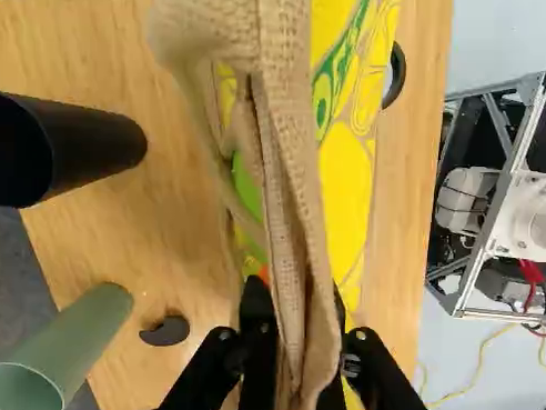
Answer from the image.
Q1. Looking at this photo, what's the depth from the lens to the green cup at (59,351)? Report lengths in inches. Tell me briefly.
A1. Depth: 11.8 inches.

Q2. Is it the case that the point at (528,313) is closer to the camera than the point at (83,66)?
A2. no

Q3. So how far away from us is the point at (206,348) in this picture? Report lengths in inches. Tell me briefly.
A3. The depth is 4.6 inches.

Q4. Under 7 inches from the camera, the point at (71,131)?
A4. no

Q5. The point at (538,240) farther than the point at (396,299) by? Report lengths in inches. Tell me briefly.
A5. Something like 3.3 inches.

